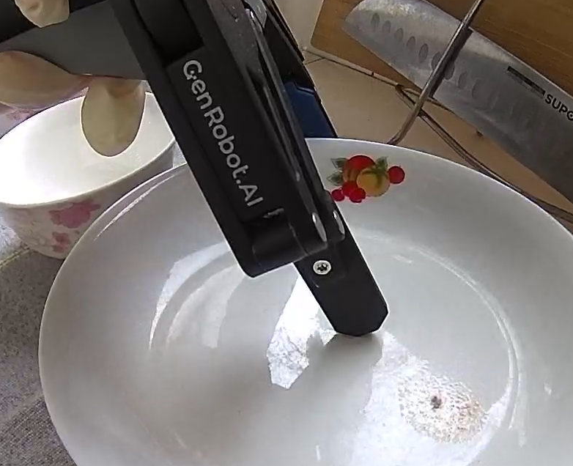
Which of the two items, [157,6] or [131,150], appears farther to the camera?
[131,150]

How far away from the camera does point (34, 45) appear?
0.151 m

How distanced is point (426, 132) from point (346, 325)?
0.225 m

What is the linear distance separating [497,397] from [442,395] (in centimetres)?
1.7

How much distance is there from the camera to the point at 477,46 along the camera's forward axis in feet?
0.825

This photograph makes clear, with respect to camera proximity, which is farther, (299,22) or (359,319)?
(299,22)

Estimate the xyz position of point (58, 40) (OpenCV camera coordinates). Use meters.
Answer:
(-0.070, -0.062, 0.151)

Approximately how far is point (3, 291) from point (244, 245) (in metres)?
0.206

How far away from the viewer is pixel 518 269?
0.168 m

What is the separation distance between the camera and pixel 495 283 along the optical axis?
6.78 inches

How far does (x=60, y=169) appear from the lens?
0.304 meters

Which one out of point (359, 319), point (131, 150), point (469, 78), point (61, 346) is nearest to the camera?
point (61, 346)

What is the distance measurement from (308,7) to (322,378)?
34.2 cm

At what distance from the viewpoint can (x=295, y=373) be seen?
0.156 metres

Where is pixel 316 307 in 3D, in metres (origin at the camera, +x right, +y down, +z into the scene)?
(0.009, 0.024, 0.173)

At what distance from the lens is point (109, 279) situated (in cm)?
16.2

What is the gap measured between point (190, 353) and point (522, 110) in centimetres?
18.9

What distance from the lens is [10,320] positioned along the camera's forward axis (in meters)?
0.244

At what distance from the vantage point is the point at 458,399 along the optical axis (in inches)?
5.62

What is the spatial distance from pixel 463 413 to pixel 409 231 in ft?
0.249

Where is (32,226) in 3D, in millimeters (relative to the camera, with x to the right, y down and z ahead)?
(-119, -8, 239)

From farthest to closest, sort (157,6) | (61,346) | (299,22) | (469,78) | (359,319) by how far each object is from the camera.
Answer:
(299,22), (469,78), (359,319), (61,346), (157,6)

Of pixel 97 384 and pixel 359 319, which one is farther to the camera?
pixel 359 319
